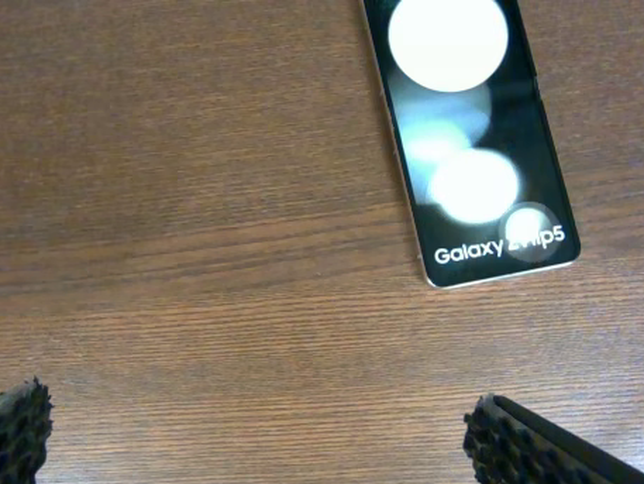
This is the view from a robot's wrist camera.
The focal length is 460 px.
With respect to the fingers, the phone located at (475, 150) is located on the right.
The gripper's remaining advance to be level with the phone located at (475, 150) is 142 millimetres.
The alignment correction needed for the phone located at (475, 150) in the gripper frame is 97 millimetres right and 22 millimetres up.
